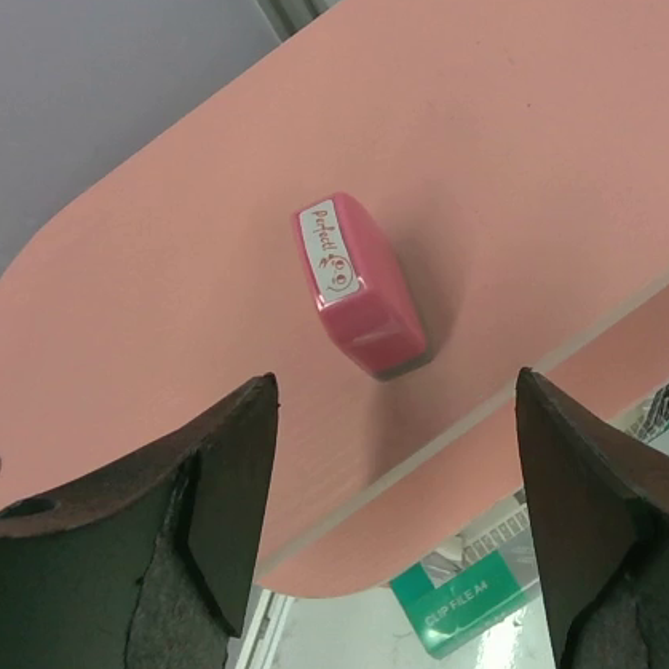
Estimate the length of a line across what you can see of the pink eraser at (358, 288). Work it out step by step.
Real size ≈ 5.7 cm
Edges: (324, 199), (391, 374)
Apparent size = √((391 - 324)² + (374 - 199)²) = 187 px
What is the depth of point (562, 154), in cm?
21.2
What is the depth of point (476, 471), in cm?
34.4
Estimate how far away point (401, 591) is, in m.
0.472
